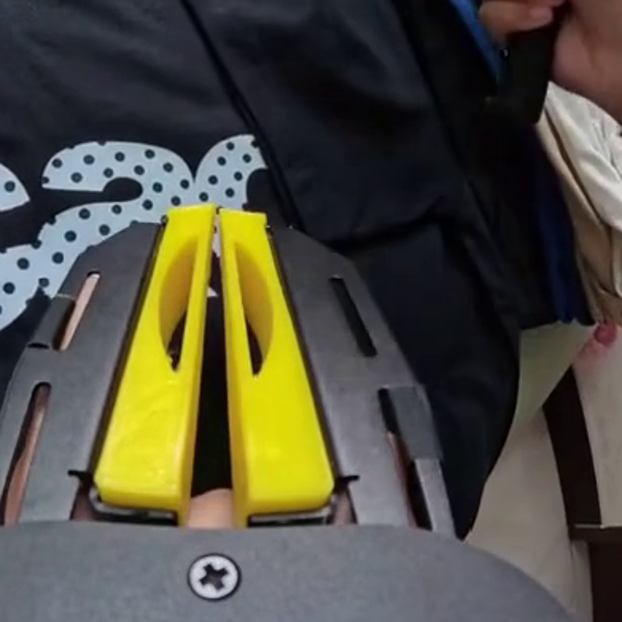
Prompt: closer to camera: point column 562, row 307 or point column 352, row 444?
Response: point column 352, row 444

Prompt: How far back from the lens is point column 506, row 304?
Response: 26.4 centimetres

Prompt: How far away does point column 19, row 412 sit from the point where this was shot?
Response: 6.5 centimetres

